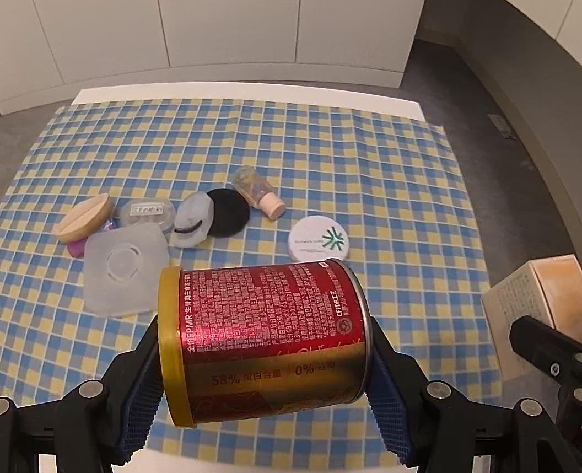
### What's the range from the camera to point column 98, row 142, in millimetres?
It's roughly 380 millimetres from the lens.

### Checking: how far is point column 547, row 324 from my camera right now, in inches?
About 4.6 inches.

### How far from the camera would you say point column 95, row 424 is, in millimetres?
Around 58 millimetres.

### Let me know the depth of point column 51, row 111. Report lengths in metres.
Estimated at 1.083 metres.

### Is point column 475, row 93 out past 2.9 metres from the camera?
No

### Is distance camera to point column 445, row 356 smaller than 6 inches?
No

